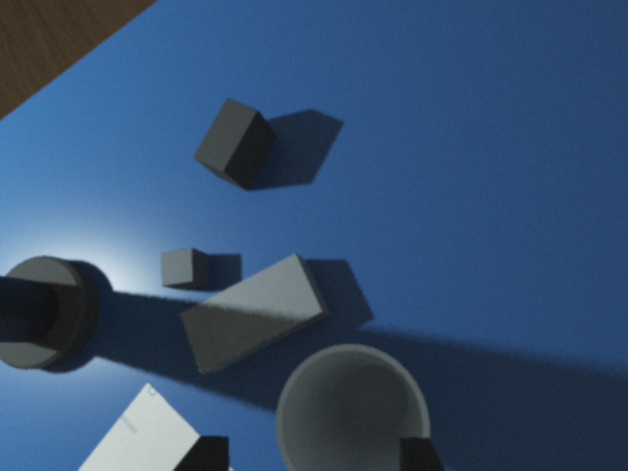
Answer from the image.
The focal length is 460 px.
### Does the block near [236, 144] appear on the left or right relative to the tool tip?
For the block near [236, 144], it's left.

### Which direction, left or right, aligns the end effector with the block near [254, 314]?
Looks like left.

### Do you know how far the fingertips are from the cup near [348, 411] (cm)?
My estimate: 19.8 cm.

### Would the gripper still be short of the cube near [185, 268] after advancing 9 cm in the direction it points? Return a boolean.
true

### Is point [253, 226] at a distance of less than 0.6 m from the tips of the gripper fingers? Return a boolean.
true

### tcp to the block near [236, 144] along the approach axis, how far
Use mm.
Looks like 212 mm.

